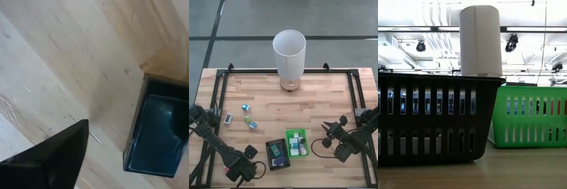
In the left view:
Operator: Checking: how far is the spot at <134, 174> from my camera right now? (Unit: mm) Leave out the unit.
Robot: 126
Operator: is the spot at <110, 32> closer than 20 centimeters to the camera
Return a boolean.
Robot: True
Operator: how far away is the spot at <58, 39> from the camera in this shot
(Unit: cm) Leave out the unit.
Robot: 10.2
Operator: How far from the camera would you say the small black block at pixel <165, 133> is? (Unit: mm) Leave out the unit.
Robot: 93
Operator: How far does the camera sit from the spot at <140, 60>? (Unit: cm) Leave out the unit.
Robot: 9.9
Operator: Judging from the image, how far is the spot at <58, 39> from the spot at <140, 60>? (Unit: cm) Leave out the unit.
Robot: 4.9
